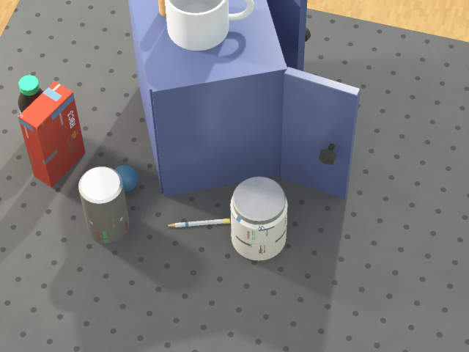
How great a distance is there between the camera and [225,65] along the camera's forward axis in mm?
1707

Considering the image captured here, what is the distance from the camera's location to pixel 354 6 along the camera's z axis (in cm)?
322.9

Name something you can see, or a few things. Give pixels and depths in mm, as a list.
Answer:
- box (52,133): 1833 mm
- pencil (200,223): 1870 mm

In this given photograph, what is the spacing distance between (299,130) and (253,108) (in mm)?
82

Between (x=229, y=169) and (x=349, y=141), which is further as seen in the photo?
(x=229, y=169)

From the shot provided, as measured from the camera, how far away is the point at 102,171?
1.788m

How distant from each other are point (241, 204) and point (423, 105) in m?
0.426

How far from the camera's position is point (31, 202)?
6.248 ft

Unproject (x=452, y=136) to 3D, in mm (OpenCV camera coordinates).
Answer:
(360, -65, 1966)

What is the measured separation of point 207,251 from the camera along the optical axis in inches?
72.83

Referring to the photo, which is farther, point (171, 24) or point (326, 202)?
point (326, 202)

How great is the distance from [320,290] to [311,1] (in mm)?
1575

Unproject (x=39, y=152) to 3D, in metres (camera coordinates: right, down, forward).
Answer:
(-0.302, -0.036, 1.845)

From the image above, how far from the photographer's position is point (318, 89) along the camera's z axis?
5.568ft

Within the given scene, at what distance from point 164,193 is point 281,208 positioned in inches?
9.18

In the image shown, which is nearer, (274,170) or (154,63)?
(154,63)

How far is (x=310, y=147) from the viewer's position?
1818mm

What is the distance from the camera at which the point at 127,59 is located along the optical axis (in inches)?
81.37
